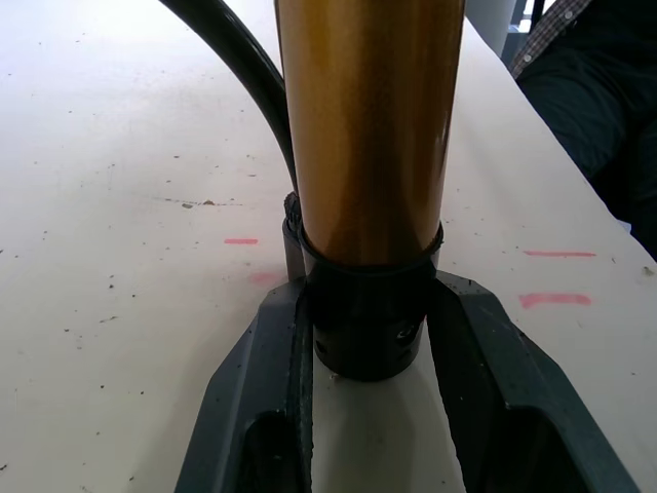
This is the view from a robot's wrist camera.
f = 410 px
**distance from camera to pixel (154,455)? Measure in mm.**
86

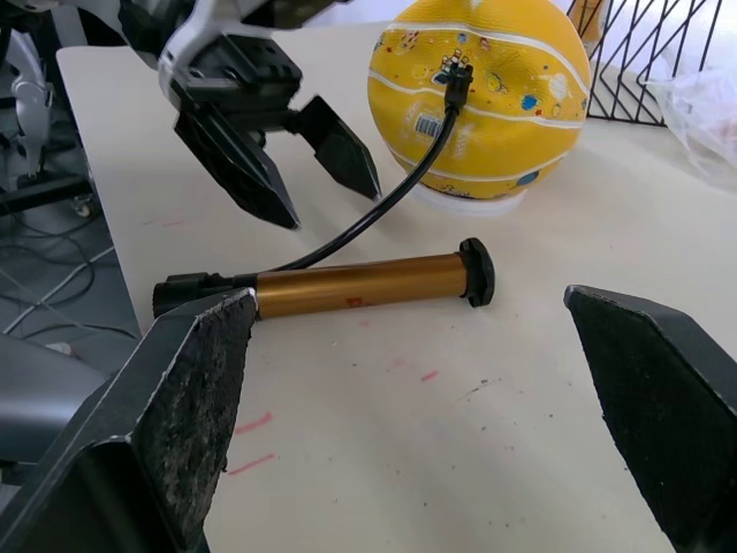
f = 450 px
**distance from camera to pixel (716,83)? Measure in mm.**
481

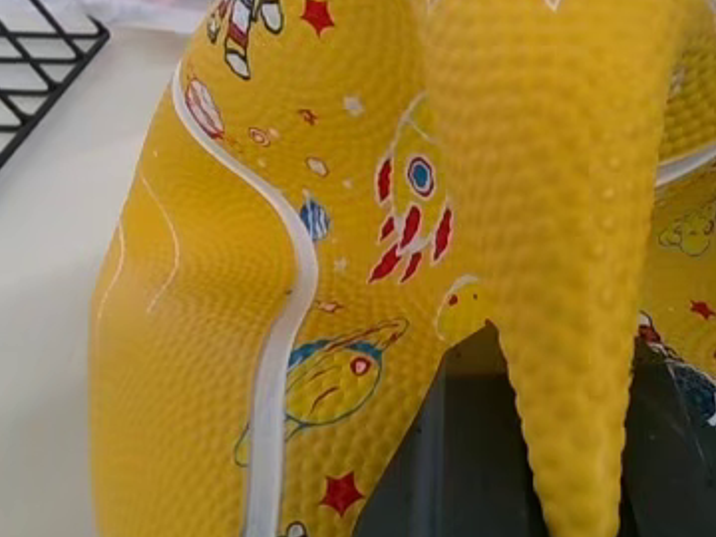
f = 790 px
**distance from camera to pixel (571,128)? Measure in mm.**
61

